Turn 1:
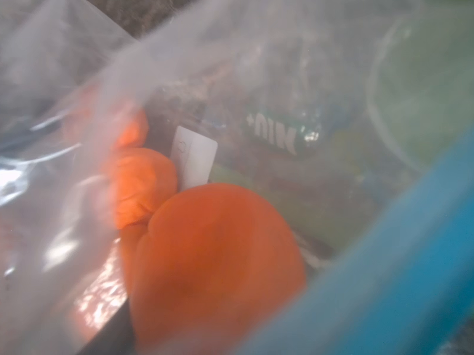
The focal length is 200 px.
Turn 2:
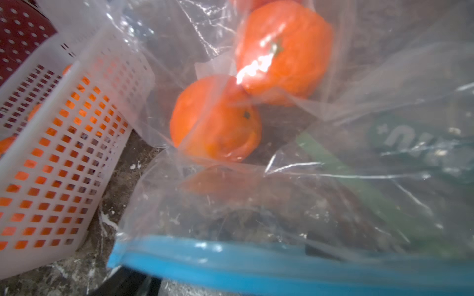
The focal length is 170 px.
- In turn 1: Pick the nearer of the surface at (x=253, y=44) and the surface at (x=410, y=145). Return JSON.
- {"answer": "surface at (x=410, y=145)"}
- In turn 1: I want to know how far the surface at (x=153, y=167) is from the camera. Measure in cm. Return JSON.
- {"answer_cm": 14}
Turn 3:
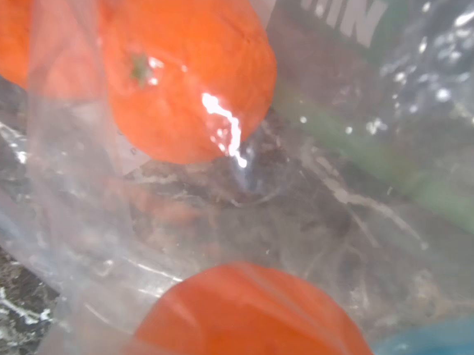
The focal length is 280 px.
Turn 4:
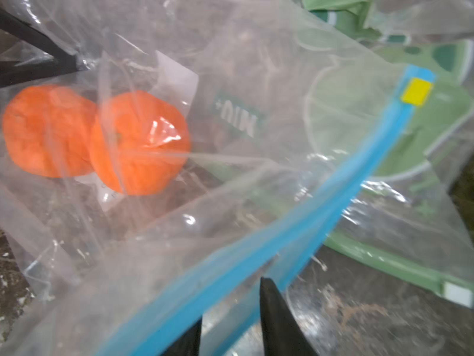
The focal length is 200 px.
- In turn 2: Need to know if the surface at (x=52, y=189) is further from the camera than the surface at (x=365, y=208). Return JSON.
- {"answer": true}
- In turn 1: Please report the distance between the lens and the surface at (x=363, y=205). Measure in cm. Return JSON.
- {"answer_cm": 13}
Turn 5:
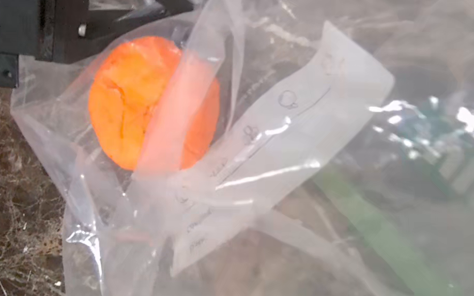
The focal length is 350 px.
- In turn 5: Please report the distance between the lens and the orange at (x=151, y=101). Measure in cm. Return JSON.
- {"answer_cm": 16}
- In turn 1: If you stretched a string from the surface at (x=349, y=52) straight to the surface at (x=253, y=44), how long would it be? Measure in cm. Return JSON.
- {"answer_cm": 7}
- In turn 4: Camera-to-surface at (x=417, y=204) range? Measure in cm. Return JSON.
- {"answer_cm": 17}
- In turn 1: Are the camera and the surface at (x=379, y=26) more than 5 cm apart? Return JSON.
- {"answer": true}
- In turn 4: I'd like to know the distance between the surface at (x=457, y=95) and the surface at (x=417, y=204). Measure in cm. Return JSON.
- {"answer_cm": 8}
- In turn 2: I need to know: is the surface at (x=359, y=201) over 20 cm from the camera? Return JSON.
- {"answer": false}
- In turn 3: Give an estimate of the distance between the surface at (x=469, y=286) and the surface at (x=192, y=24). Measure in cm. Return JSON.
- {"answer_cm": 18}
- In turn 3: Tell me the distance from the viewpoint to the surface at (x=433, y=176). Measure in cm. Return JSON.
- {"answer_cm": 14}
